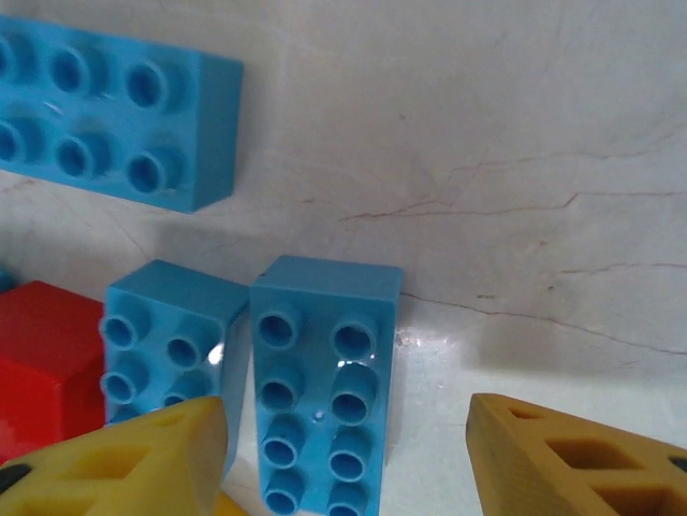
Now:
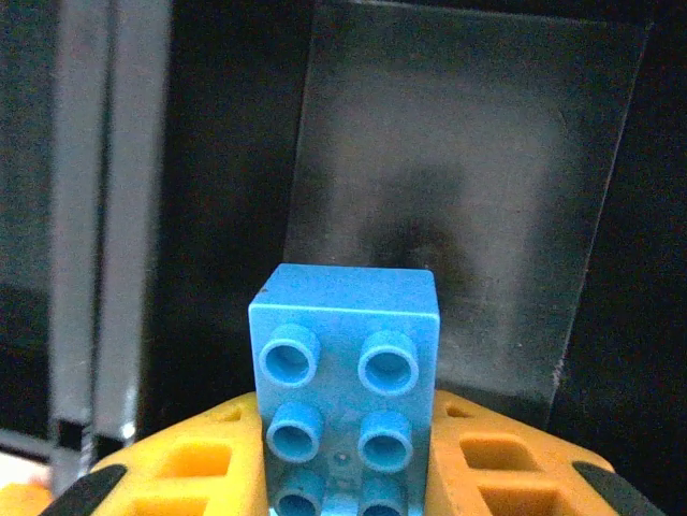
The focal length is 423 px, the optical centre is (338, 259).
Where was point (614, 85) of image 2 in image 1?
out of view
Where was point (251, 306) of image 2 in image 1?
moved
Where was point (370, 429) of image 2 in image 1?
moved
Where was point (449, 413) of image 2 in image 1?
on the gripper
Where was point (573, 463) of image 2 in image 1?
on the gripper
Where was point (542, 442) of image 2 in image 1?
on the gripper
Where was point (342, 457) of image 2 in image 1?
moved
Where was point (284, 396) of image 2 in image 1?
moved
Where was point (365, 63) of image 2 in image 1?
out of view
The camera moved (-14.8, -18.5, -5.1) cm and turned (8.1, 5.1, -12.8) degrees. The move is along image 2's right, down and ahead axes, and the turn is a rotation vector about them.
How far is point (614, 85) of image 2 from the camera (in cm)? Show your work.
Same point in image 1: out of view, so can't triangulate
Depth by eye ~ 12.2 cm
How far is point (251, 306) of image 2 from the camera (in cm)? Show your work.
Same point in image 1: it moved, so can't triangulate
Depth by eye ~ 7.0 cm
